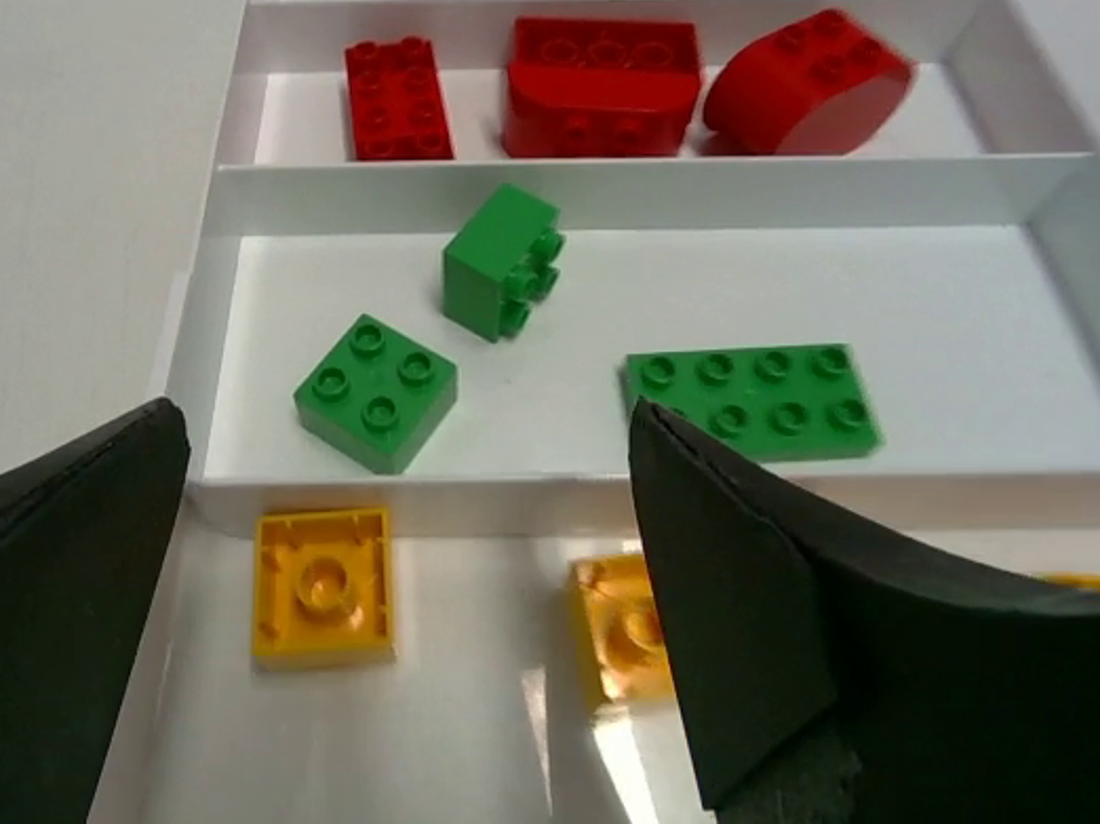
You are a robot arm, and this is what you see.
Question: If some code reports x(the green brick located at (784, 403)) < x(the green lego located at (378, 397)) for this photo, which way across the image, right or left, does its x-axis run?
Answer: left

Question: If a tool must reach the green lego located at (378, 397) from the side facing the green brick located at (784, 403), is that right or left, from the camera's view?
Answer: right

